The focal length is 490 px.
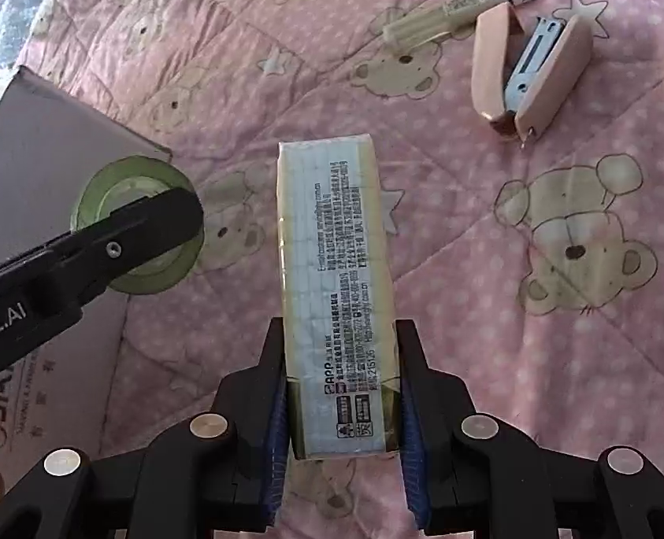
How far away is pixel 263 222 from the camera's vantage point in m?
0.244

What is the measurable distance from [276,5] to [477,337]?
0.833 feet

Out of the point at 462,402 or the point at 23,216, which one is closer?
the point at 462,402

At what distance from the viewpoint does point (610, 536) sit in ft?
0.188

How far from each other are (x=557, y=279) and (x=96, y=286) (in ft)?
0.495

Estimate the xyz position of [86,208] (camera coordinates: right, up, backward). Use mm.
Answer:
(-84, 19, -151)

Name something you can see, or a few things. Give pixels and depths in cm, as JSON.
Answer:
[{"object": "tissue pack", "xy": [336, 285], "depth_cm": 10.4}]

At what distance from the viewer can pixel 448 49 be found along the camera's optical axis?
210mm

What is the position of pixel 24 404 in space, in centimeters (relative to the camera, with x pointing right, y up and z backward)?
(-17.3, -8.2, -22.9)

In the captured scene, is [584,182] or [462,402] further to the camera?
[584,182]

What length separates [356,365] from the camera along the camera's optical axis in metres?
0.100

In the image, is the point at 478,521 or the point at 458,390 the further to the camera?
the point at 458,390

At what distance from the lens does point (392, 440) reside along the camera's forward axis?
9.9 centimetres

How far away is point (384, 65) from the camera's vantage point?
0.749 feet

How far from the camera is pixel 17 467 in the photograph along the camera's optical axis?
22.3cm

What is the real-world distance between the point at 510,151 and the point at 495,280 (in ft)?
0.174

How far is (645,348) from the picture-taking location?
136 mm

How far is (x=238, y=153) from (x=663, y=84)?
0.222 meters
